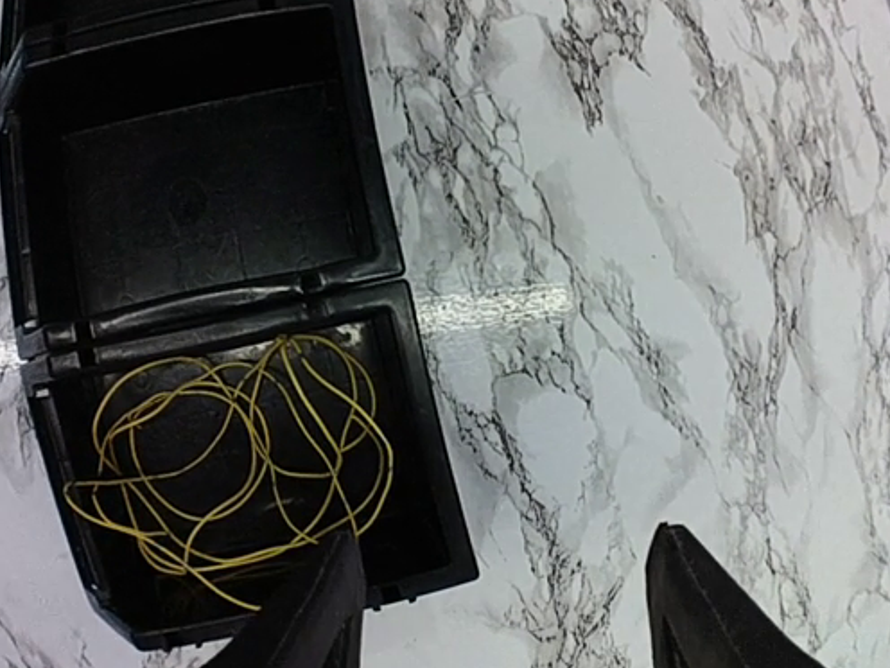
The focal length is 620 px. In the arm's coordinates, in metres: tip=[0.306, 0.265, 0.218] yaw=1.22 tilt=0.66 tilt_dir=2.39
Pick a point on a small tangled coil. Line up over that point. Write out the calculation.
Small tangled coil: at (235, 383)
Where the gripper would land: (401, 439)
Offset right in the picture ≈ -0.071 m
Offset up in the picture ≈ 0.017 m
Picture right, in the arm's axes = (cos(yaw), sin(yaw)) = (cos(1.22), sin(1.22)) = (0.344, 0.939)
Picture up, in the arm's axes = (-sin(yaw), cos(yaw)) = (-0.939, 0.344)
Move = offset right · picture right + offset up · picture up = -0.071 · (0.344, 0.939) + 0.017 · (-0.939, 0.344) = (-0.040, -0.061) m
Goal = tip + move = (0.306, 0.265) + (-0.040, -0.061) = (0.266, 0.204) m
Length of the move = √((-0.040)² + (-0.061)²) = 0.073 m
Lined up before the move (within 0.02 m)? 0.073 ≥ 0.02, so no
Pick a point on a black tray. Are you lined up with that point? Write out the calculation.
Black tray: at (191, 171)
Where the gripper would land: (401, 439)
Offset right in the picture ≈ -0.097 m
Offset up in the picture ≈ 0.117 m
Picture right, in the arm's axes = (cos(yaw), sin(yaw)) = (cos(1.22), sin(1.22)) = (0.344, 0.939)
Picture up, in the arm's axes = (-sin(yaw), cos(yaw)) = (-0.939, 0.344)
Move = offset right · picture right + offset up · picture up = -0.097 · (0.344, 0.939) + 0.117 · (-0.939, 0.344) = (-0.143, -0.051) m
Goal = tip + move = (0.306, 0.265) + (-0.143, -0.051) = (0.163, 0.214) m
Length of the move = √((-0.143)² + (-0.051)²) = 0.152 m
Lined up (within 0.02 m)? 0.152 ≥ 0.02, so no
